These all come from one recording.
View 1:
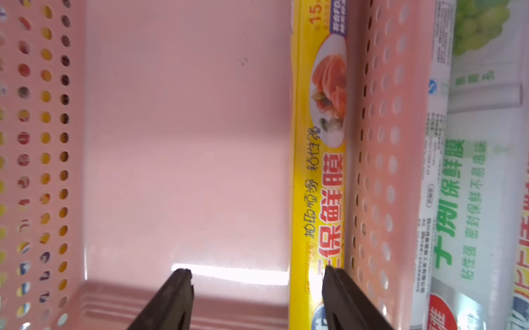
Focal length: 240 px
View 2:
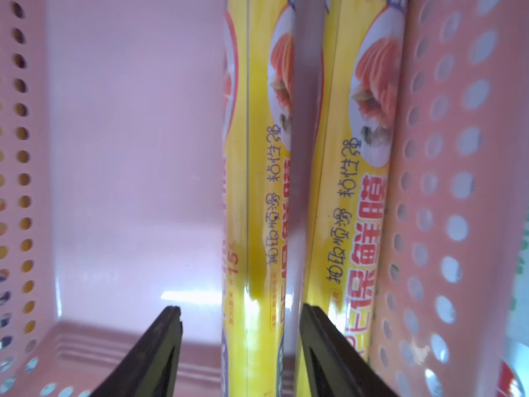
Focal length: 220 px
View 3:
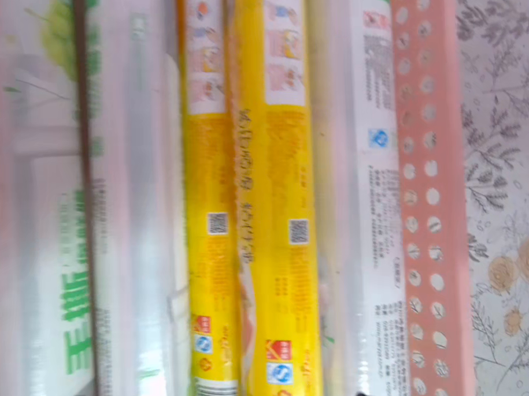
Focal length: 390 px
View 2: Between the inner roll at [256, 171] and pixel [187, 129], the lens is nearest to the inner roll at [256, 171].
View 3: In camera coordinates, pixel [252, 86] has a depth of 19 centimeters.
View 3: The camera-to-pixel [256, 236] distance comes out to 19 centimeters.
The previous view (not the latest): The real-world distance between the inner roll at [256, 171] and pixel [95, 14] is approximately 16 centimeters.
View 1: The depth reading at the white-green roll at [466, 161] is 16 centimeters.
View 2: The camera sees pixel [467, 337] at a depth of 9 centimeters.
